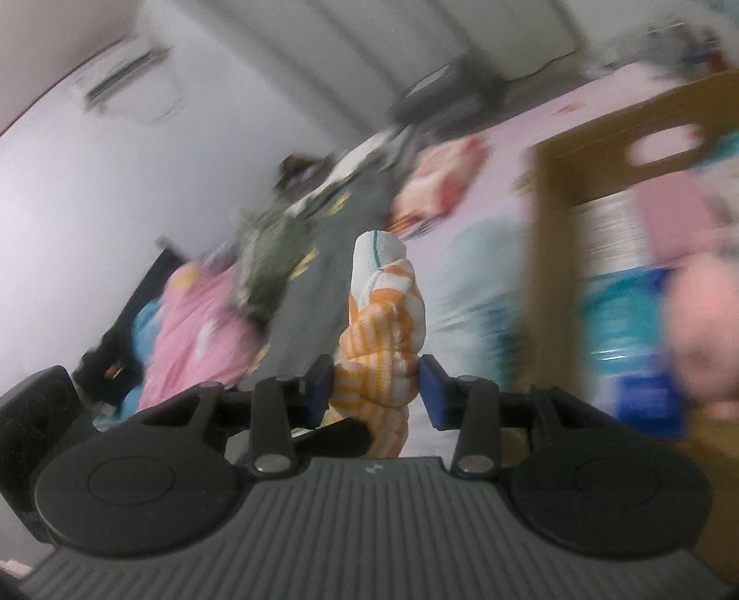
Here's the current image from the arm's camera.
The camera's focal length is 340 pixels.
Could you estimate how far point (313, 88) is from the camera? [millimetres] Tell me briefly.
From the lens, point (313, 88) is about 2628 millimetres away.

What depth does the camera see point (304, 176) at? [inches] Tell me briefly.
Looking through the camera, point (304, 176) is about 111.6 inches away.

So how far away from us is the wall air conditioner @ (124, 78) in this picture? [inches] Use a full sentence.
The wall air conditioner @ (124, 78) lies at roughly 79.9 inches from the camera.

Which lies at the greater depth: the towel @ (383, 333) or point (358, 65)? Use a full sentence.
Between point (358, 65) and the towel @ (383, 333), the one that lies farther from the camera is point (358, 65).

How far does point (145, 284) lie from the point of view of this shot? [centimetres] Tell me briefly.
From the lens, point (145, 284) is about 211.4 centimetres away.

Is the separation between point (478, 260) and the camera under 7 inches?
nope

